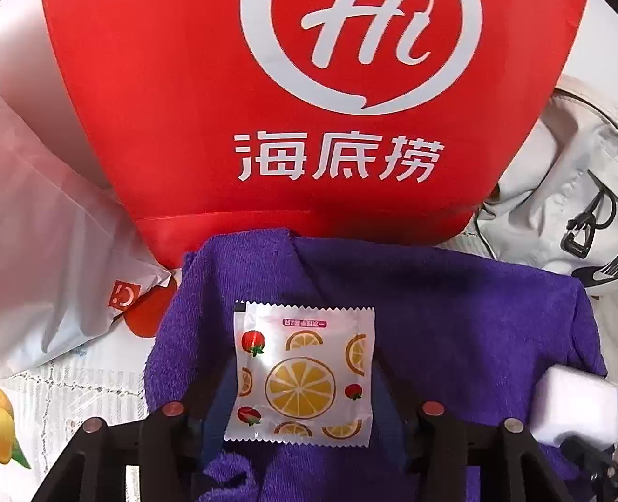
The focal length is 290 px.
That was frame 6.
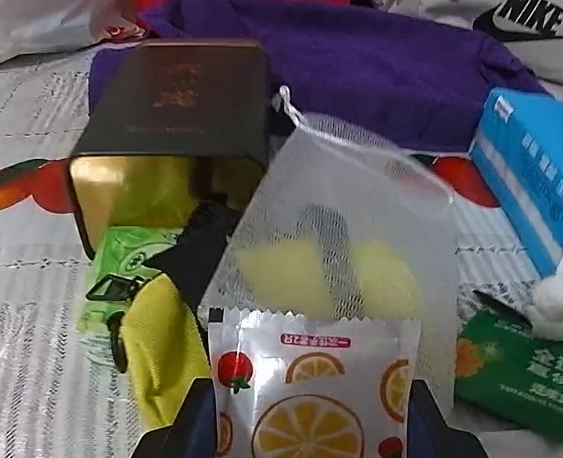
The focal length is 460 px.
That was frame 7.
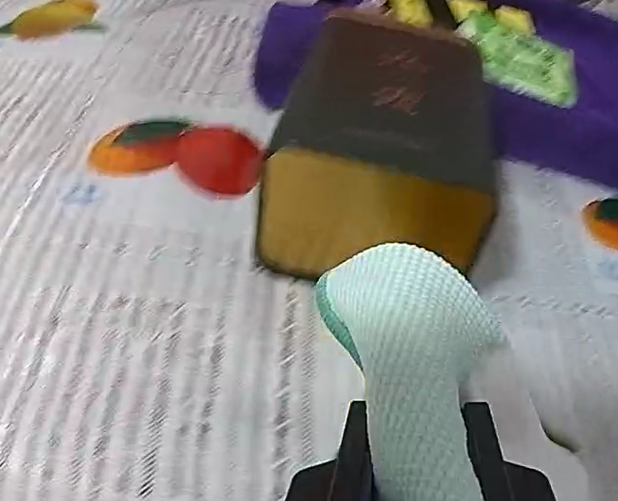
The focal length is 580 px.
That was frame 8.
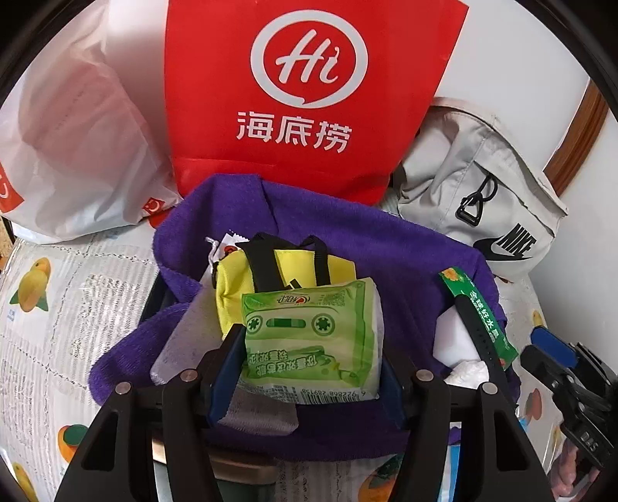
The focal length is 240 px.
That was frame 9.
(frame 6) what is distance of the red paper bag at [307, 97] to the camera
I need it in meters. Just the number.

0.095

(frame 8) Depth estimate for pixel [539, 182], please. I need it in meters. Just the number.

0.290

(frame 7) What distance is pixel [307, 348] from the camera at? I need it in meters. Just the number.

0.112

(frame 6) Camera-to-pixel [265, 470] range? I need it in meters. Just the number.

0.114

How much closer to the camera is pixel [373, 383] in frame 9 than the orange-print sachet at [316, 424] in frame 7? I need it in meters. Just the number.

0.024

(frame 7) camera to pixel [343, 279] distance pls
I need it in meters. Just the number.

0.156

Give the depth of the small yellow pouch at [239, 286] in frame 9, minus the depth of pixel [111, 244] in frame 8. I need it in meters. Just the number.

-0.075

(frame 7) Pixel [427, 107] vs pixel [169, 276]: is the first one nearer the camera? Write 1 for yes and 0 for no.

0

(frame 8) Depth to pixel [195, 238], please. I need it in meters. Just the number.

0.233

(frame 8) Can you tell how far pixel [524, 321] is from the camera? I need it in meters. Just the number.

0.222

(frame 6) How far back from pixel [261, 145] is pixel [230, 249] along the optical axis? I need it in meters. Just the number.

0.037

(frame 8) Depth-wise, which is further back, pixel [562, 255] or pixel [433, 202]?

pixel [562, 255]

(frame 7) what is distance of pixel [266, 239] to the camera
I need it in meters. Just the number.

0.152

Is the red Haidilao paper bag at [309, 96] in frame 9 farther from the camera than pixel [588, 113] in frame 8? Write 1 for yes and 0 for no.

0

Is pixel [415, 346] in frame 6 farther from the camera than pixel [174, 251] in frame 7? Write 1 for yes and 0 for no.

1

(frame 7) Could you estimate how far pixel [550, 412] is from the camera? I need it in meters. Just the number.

0.138

